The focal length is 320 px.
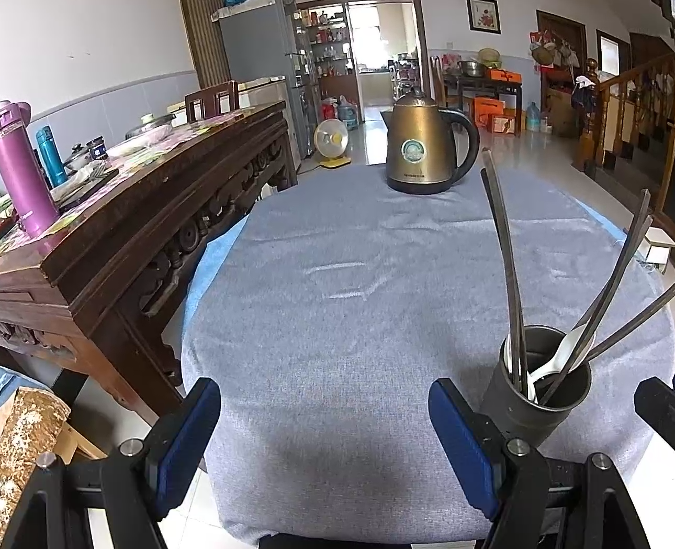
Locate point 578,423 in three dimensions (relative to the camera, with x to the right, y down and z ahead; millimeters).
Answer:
(248, 143, 230)

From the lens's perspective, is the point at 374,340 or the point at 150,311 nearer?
the point at 374,340

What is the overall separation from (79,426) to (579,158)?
4287 millimetres

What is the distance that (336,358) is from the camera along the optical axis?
0.347 metres

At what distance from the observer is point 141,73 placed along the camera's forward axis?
4.639 feet

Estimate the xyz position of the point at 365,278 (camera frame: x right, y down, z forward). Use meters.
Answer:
(0.039, 0.005, 0.453)

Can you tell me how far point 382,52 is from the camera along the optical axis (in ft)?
12.733

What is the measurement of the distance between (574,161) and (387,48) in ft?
9.775

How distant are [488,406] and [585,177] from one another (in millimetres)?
3236

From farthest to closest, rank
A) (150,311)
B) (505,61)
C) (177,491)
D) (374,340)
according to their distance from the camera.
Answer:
(505,61)
(150,311)
(374,340)
(177,491)

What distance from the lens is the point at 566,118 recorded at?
130.33 inches

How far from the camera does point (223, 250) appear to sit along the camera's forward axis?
560 millimetres

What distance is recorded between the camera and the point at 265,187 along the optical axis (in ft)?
3.400

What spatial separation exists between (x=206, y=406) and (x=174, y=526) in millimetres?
941

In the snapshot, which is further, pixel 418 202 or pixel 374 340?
pixel 418 202

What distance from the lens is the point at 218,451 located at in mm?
271

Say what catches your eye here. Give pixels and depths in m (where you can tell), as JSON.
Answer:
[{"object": "bronze electric kettle", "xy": [425, 147], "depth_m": 0.611}, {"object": "carved dark wood sideboard", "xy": [113, 231], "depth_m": 0.335}, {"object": "purple flask", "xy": [15, 167]}, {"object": "holder", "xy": [539, 402]}]

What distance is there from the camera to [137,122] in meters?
1.464
